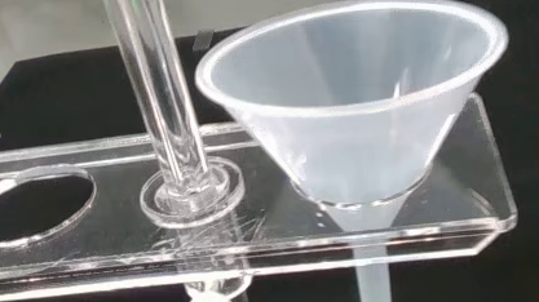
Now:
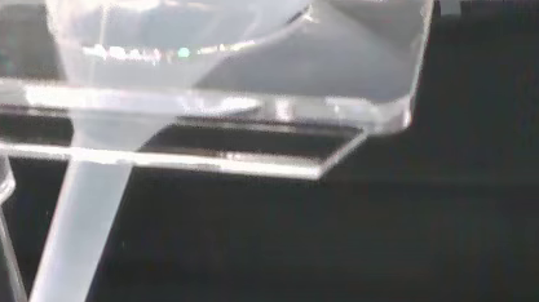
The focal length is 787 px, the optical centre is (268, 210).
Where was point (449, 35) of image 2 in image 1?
hidden
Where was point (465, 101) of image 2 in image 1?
hidden
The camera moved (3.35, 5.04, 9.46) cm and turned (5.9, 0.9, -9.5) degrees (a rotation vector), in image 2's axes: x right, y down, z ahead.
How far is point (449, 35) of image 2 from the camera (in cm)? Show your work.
Same point in image 1: hidden, so can't triangulate
Depth by eye ≈ 64.2 cm
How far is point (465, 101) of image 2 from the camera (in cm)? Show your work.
Same point in image 1: hidden, so can't triangulate
Depth by eye ≈ 53.8 cm
